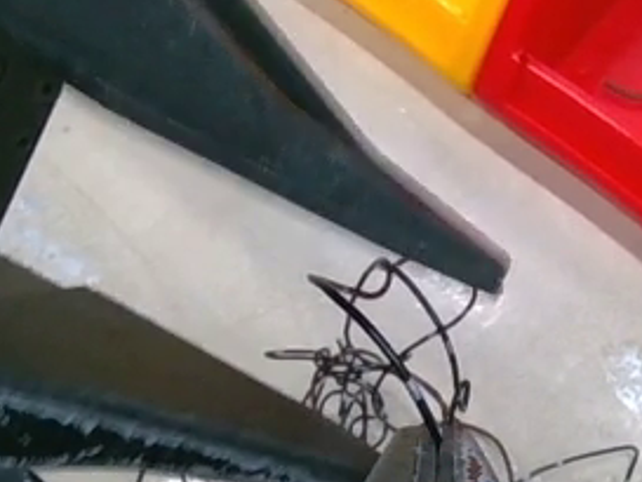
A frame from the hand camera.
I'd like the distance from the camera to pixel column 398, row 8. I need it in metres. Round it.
0.38m
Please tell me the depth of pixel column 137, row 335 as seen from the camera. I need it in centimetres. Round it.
14cm
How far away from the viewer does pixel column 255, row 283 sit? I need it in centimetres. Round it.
39cm
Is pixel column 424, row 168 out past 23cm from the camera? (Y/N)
Y
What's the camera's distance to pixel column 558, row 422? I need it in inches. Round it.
14in
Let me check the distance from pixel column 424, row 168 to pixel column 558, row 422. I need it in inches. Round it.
5in
